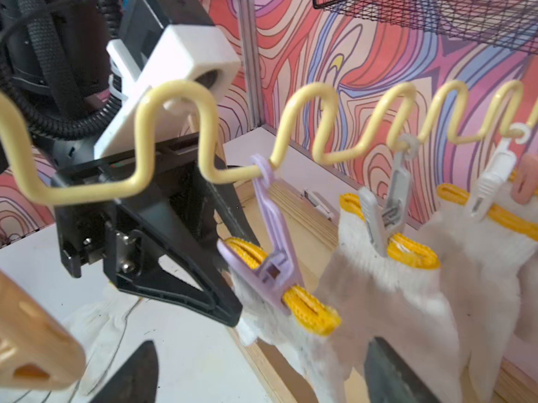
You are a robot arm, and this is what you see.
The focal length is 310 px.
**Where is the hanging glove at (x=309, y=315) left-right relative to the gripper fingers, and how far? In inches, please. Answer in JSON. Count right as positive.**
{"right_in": 0.8}

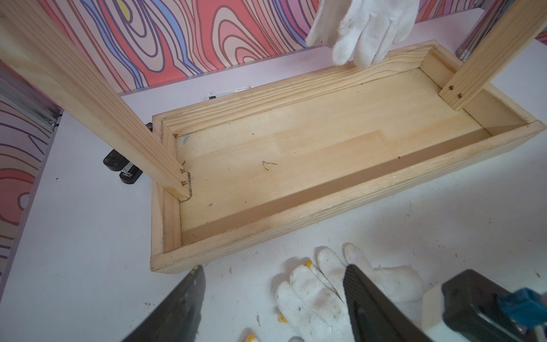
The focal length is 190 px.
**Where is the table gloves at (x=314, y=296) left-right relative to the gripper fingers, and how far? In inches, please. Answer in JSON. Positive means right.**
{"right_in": 1.9}

